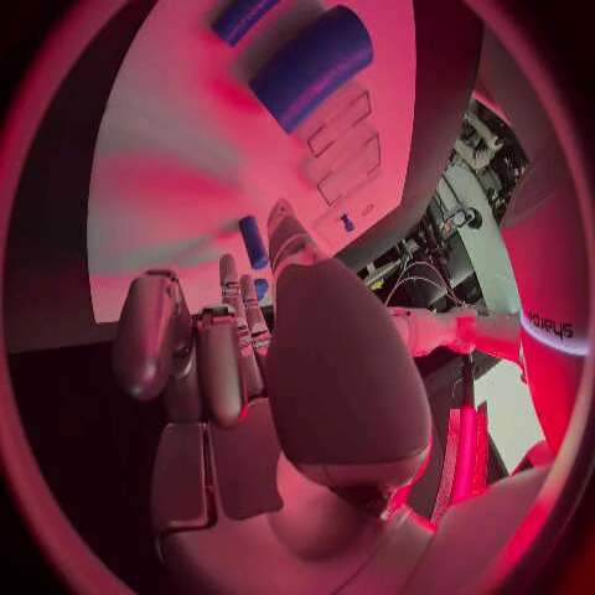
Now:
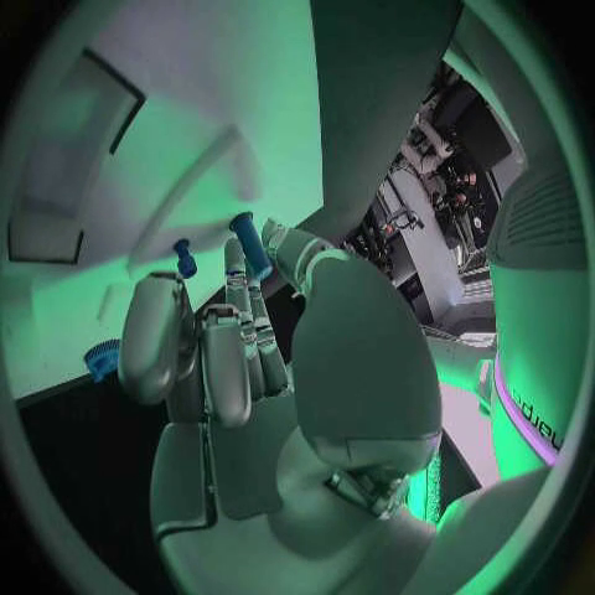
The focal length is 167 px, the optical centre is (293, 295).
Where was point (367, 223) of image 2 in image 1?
[426, 221]
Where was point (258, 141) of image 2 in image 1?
[384, 173]
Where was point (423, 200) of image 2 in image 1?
[479, 196]
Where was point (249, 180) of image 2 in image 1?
[375, 189]
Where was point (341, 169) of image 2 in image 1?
[412, 181]
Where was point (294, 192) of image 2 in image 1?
[388, 196]
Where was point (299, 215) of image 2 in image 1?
[387, 209]
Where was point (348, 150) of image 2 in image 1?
[416, 171]
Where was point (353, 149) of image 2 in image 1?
[419, 170]
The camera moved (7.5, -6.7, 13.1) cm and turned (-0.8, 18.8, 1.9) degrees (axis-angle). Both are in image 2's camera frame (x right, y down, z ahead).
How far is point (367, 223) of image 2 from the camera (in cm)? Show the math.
Match in image 1: (426, 221)
Lens distortion: too large to triangulate
Depth ≈ 53.0 cm
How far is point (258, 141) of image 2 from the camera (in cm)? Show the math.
Match in image 1: (384, 173)
Lens distortion: too large to triangulate
Depth ≈ 8.2 cm
